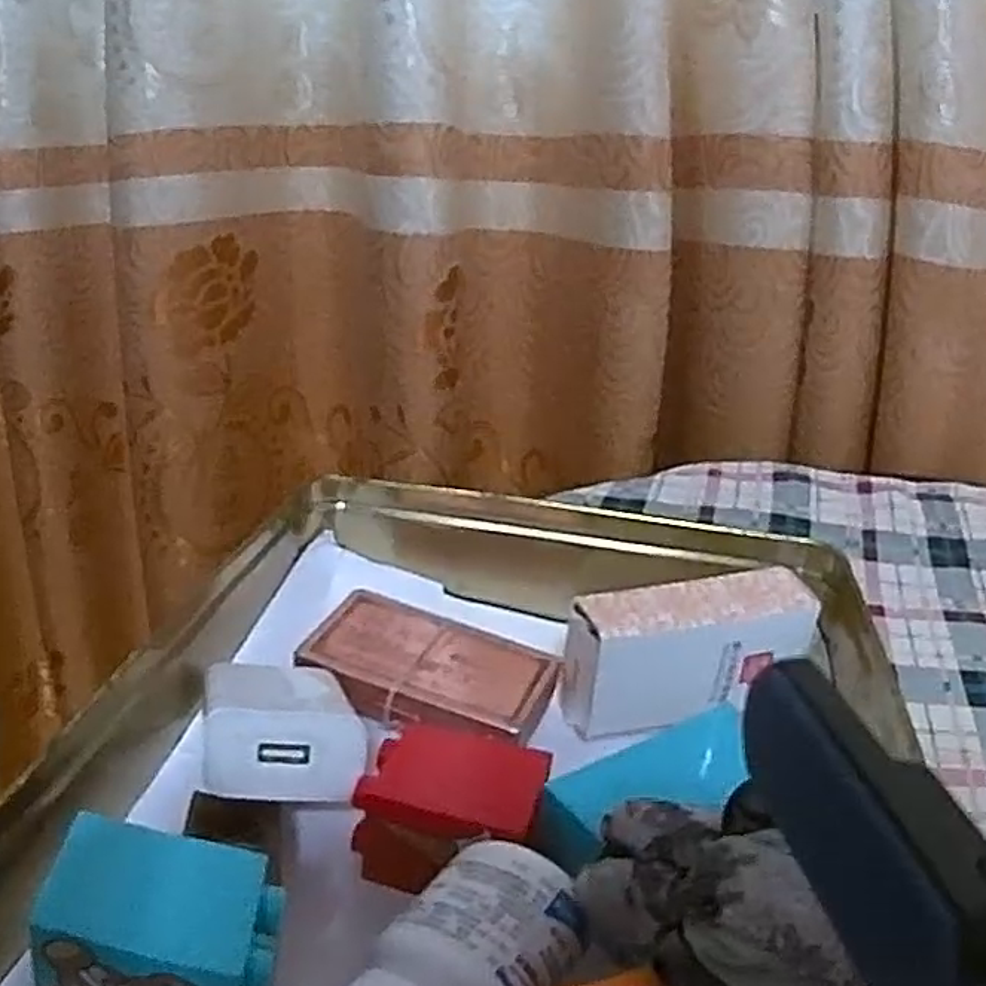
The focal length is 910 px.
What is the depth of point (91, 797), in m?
0.197
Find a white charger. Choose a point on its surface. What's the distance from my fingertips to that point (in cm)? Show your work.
Where the fingertips would meet: at (361, 645), depth ≈ 13.1 cm
White charger: at (286, 736), depth ≈ 20.5 cm
Forward = object depth - fingertip depth = 20.5 - 13.1 = 7.4 cm
Right of the fingertips ≈ -1.8 cm
Down from the fingertips ≈ 4.3 cm
Total distance = √(forward² + right² + down²) = √(7.4² + (-1.8)² + 4.3²) = 8.7 cm
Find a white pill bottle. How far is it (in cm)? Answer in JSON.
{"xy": [451, 985], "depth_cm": 14.0}
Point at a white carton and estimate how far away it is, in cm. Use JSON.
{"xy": [650, 655], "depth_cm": 24.5}
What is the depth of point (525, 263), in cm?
59.2
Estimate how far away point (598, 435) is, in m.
0.547
